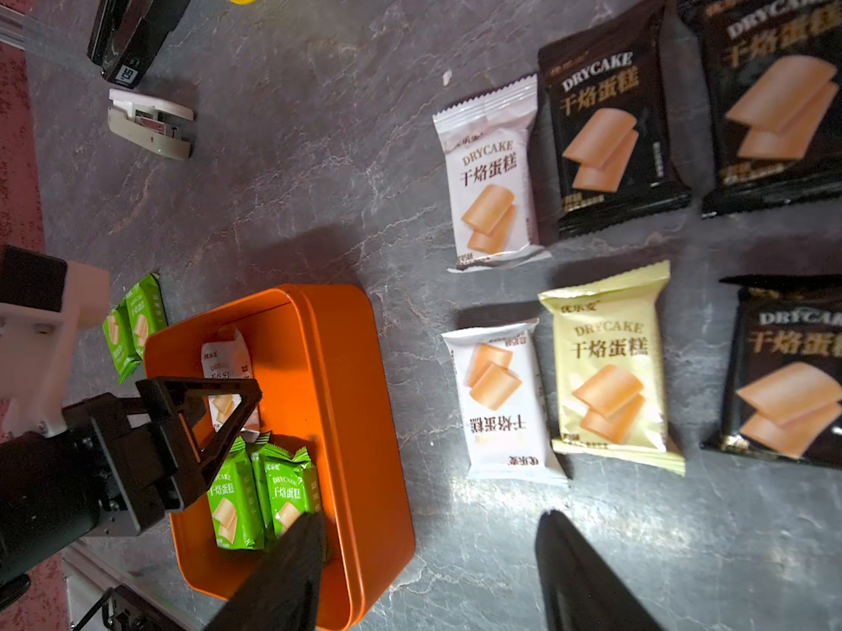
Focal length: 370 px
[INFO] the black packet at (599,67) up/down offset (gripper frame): up: 109mm
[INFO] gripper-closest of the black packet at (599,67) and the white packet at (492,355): the white packet
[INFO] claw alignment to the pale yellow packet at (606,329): right: 81mm, then up: 11mm
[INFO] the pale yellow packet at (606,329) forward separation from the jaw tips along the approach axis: 88mm
